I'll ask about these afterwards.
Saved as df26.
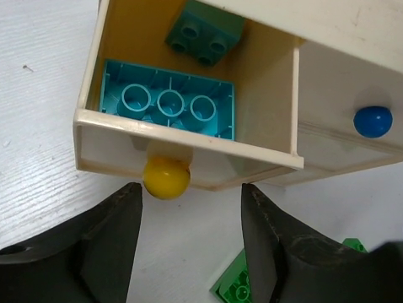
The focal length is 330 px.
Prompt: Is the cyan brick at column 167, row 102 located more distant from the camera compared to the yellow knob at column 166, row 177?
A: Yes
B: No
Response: A

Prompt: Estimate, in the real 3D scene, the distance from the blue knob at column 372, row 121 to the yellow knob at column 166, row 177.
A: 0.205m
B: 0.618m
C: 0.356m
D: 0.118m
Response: D

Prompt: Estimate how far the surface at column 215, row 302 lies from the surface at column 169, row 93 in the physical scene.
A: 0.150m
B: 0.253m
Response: B

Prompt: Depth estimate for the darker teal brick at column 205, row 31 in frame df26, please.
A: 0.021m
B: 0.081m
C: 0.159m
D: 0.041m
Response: C

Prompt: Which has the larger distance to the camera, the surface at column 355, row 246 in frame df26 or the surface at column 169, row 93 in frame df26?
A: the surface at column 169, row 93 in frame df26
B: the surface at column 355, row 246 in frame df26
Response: B

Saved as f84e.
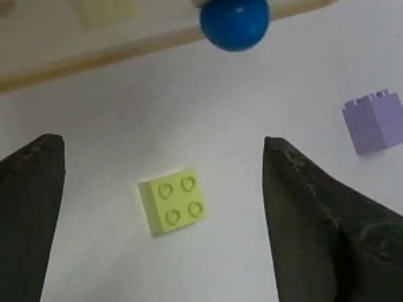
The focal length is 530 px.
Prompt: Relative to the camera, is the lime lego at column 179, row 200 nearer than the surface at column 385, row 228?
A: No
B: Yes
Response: A

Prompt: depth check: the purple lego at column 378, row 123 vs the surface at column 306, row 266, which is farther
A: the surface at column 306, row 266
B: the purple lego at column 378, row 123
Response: B

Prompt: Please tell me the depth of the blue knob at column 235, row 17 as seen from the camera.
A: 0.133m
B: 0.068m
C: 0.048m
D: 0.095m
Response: A

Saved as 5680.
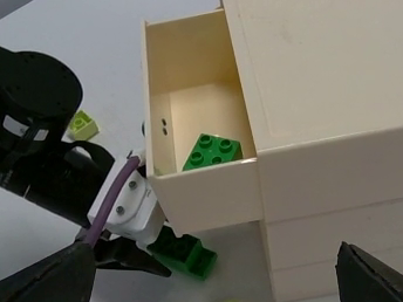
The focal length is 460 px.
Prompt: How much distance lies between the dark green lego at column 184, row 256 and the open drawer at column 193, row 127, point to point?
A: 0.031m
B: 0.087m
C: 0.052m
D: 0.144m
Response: D

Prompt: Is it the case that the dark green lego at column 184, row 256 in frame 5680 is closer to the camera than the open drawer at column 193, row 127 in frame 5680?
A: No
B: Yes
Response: A

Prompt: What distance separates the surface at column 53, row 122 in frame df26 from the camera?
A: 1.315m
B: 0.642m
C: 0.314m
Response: C

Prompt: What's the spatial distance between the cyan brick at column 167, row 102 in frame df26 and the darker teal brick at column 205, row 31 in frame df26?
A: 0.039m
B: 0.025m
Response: A

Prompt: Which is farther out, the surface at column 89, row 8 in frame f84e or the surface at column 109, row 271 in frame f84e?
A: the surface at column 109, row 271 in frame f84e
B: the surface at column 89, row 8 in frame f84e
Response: A

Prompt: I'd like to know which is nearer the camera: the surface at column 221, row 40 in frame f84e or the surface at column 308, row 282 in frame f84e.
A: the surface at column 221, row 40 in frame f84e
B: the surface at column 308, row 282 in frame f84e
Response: B

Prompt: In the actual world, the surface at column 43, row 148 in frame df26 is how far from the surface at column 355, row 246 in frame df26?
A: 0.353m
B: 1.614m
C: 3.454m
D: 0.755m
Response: A

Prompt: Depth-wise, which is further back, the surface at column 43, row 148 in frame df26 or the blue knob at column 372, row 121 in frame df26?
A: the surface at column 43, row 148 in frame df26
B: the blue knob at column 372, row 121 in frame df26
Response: A

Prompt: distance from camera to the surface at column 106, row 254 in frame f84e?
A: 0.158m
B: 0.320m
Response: B

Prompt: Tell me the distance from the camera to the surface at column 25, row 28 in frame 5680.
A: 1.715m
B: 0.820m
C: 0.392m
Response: B

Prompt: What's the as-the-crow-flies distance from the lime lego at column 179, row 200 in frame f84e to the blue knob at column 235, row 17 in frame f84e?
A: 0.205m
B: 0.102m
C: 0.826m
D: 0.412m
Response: A

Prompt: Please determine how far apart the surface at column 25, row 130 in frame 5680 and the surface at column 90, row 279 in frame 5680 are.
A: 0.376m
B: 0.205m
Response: B

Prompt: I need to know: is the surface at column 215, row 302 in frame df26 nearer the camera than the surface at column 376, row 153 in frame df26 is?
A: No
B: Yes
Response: A

